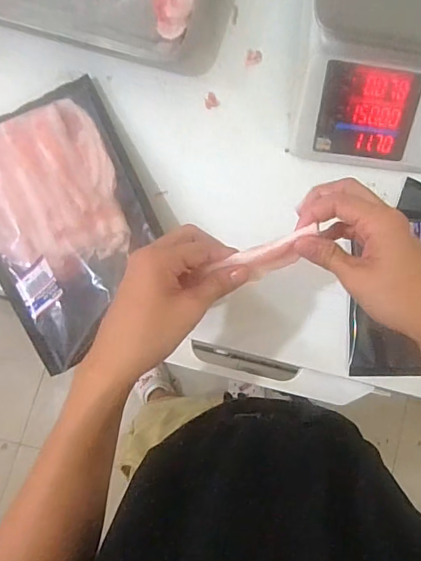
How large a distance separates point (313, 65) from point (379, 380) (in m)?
0.36

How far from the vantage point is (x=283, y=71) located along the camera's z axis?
0.58m

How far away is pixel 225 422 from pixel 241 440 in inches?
0.98

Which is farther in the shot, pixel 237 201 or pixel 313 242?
pixel 237 201

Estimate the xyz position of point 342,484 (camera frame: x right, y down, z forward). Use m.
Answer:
(0.136, 0.210, 0.445)

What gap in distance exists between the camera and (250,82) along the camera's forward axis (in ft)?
1.92

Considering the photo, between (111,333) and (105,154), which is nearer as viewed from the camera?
(111,333)

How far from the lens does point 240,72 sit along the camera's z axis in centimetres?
58.8

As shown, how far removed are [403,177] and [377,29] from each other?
0.17 m

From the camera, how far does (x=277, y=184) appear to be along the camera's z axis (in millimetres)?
562

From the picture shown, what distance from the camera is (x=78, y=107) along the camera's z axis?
22.42 inches

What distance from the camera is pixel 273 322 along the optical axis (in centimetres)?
54.9

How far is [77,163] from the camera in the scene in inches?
21.86

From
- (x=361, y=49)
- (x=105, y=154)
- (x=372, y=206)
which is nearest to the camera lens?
(x=372, y=206)

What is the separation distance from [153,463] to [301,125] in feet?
1.33

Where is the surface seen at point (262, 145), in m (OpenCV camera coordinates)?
(0.067, -0.164, 0.572)

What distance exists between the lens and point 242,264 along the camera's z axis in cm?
38.3

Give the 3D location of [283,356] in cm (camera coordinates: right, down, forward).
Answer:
(9.0, 9.3, 54.3)

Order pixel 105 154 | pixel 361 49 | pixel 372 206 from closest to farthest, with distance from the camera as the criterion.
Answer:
pixel 372 206 → pixel 361 49 → pixel 105 154

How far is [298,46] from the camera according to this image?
1.895 feet

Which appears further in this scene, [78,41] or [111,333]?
[78,41]

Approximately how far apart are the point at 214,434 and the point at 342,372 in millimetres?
172

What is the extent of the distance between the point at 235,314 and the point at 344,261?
219 millimetres
